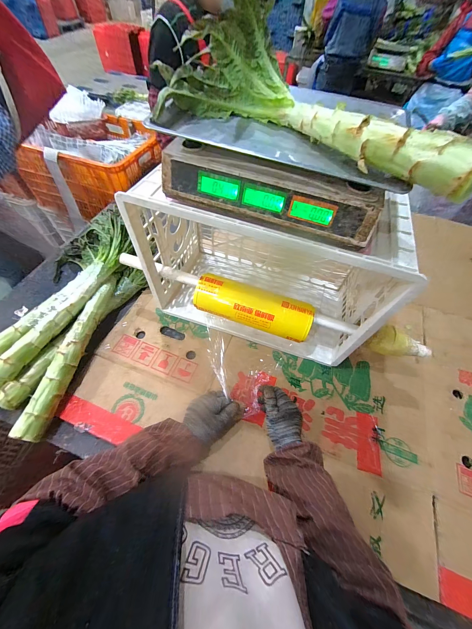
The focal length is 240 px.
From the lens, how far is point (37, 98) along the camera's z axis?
0.694 meters

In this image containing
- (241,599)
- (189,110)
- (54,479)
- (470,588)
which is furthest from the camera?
(470,588)

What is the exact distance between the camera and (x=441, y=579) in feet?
1.317

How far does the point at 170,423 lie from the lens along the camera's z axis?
0.462 metres

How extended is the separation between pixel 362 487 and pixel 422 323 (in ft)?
1.580

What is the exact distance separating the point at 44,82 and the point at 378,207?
98.1cm

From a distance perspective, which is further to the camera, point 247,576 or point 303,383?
point 303,383

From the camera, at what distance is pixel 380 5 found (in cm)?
151.6

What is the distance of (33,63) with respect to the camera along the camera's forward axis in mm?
652

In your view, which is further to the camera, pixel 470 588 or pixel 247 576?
pixel 470 588

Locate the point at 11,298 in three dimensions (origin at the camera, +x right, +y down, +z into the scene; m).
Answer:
(-0.593, -0.043, 0.639)

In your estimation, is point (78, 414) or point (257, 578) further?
point (78, 414)

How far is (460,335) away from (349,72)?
84.71 inches

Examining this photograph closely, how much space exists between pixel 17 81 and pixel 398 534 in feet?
4.448

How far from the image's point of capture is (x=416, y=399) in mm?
573

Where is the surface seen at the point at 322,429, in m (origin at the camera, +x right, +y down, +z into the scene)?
(0.193, 0.257, 0.538)

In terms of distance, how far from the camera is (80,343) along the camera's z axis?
54.3 cm

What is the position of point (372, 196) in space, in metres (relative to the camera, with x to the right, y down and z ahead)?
(0.176, -0.153, 0.312)

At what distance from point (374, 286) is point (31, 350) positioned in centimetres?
72.5

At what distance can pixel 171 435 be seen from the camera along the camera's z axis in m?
0.441

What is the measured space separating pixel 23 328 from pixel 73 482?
1.267ft

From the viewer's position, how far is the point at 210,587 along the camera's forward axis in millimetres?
184

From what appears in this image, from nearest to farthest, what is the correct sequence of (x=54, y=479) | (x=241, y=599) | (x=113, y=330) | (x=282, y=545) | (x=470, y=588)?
(x=241, y=599), (x=282, y=545), (x=54, y=479), (x=470, y=588), (x=113, y=330)
